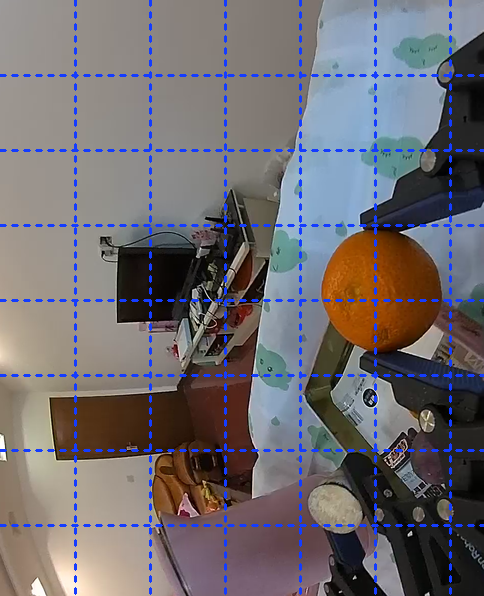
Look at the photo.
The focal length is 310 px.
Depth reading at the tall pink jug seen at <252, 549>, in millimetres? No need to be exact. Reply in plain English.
Close to 228mm.
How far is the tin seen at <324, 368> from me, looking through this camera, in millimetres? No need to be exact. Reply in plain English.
It's about 296mm away.
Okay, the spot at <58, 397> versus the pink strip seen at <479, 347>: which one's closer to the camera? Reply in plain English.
The pink strip seen at <479, 347> is closer.
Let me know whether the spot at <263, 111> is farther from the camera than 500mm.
yes
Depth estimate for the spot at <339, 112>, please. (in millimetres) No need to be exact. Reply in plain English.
The depth is 248mm.
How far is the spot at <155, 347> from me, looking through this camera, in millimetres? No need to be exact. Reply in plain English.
Looks like 3020mm.
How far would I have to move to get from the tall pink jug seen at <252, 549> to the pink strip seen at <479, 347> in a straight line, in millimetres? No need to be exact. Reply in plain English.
Straight line: 268mm.
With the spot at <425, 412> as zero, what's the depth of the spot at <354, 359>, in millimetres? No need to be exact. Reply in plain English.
About 225mm further away.
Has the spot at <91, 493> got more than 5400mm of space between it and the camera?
no
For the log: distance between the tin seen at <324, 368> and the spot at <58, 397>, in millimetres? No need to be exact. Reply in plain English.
It comes to 4561mm.
